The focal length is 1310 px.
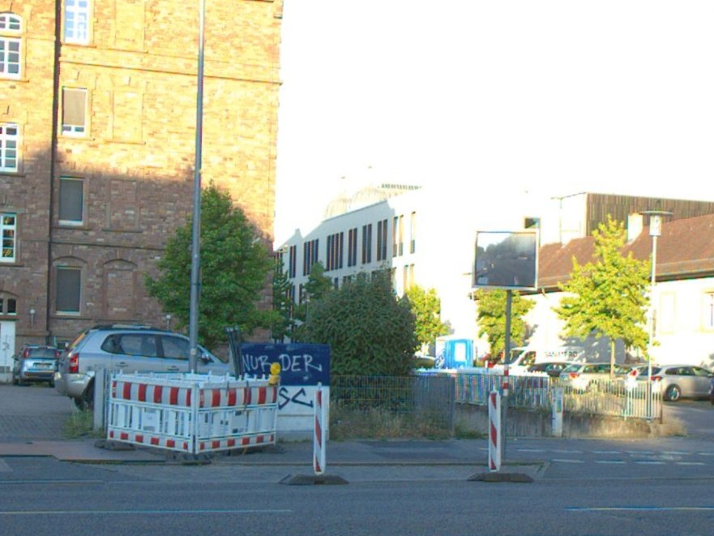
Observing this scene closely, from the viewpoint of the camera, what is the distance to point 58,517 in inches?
444

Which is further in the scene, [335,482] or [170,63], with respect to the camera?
[170,63]

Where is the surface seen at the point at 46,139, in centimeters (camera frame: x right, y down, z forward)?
(-1362, -538, 5740)

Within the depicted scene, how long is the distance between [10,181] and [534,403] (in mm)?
28598

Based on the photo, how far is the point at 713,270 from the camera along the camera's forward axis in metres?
61.2

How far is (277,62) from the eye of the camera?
6140 cm

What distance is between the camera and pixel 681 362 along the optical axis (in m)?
55.0

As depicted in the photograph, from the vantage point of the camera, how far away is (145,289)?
58.9 metres

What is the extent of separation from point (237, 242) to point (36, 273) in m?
10.7

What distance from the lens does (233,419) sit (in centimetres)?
1954

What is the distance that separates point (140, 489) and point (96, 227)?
44.3 m

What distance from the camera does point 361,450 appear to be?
20.8 m

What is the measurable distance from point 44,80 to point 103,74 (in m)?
2.76

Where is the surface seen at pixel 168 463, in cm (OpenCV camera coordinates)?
(-267, 264, 1836)

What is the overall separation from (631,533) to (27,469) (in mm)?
8644

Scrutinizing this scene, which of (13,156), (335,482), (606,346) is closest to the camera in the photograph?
(335,482)

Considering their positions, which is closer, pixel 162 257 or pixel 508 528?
pixel 508 528

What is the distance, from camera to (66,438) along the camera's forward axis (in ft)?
69.7

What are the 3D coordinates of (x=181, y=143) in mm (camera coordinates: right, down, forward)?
(-8029, -5371, 59796)

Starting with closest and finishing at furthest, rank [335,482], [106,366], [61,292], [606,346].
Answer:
1. [335,482]
2. [106,366]
3. [61,292]
4. [606,346]

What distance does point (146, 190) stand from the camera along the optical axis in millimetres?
59268

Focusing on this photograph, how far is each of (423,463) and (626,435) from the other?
7.26 m

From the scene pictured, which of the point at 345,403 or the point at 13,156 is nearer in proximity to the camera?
the point at 345,403
